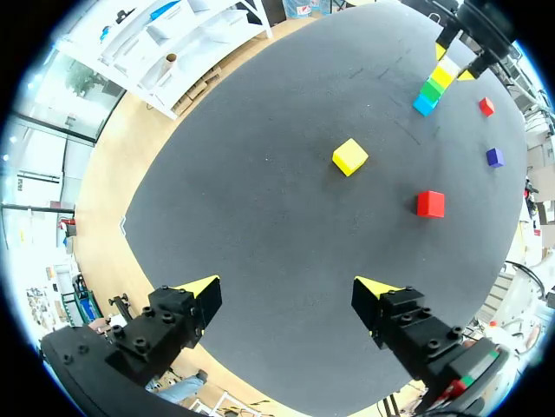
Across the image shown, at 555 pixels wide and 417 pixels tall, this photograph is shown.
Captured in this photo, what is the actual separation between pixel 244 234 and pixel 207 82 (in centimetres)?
156.4

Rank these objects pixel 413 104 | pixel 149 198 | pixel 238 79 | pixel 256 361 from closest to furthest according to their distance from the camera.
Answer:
pixel 413 104, pixel 256 361, pixel 238 79, pixel 149 198

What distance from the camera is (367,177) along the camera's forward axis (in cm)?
21.8

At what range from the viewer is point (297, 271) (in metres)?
0.229

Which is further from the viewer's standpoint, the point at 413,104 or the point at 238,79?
the point at 238,79

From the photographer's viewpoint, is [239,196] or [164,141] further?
[164,141]

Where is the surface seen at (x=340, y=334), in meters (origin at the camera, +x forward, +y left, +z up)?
(0.213, -0.079, -0.177)

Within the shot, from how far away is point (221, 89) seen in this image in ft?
0.864

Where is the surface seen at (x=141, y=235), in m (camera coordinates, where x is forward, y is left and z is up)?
(0.282, 0.290, -0.047)

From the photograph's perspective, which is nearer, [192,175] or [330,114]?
[330,114]

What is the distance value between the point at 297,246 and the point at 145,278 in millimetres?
1448

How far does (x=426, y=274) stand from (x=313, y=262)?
6.77 inches

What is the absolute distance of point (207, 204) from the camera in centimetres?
25.5

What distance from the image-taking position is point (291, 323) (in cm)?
22.7

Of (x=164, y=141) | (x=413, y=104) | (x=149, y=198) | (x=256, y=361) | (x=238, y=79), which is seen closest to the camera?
(x=413, y=104)

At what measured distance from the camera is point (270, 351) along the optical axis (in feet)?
0.753

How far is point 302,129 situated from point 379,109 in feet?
0.414

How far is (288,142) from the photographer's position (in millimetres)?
238

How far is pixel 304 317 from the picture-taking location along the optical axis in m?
0.224

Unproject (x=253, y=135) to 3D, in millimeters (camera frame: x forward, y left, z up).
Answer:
(247, 47, 113)

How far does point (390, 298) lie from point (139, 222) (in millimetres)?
410

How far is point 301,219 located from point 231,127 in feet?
0.584

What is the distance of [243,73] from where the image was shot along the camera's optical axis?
25.8 centimetres
